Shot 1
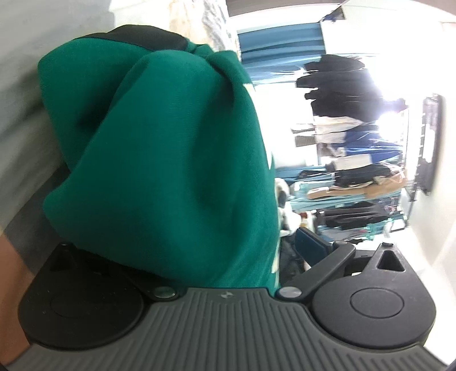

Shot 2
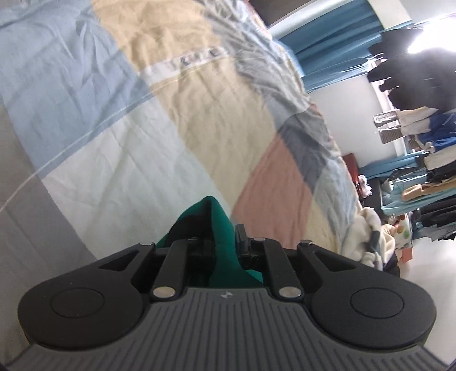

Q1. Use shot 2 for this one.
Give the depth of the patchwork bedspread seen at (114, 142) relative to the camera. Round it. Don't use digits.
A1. Twenty centimetres.

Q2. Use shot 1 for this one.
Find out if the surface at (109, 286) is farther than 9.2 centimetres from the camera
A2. No.

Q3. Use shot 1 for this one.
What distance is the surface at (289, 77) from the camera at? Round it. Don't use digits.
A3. One hundred forty-six centimetres.

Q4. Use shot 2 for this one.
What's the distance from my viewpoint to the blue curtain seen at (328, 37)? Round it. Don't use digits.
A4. One hundred forty-eight centimetres.

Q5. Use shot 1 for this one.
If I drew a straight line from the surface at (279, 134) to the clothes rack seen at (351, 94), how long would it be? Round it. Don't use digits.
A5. One hundred twenty-nine centimetres.

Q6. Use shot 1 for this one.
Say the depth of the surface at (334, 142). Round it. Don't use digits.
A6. One hundred seventy-four centimetres.

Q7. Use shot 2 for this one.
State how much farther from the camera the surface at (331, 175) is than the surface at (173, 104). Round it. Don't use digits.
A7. Thirty-eight centimetres.

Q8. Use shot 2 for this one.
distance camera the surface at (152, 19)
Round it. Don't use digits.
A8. Twenty-eight centimetres.

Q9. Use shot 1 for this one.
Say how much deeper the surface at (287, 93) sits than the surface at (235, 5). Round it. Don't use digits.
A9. One hundred eleven centimetres.

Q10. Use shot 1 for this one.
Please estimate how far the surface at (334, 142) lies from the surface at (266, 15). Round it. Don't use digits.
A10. One hundred twenty-three centimetres.

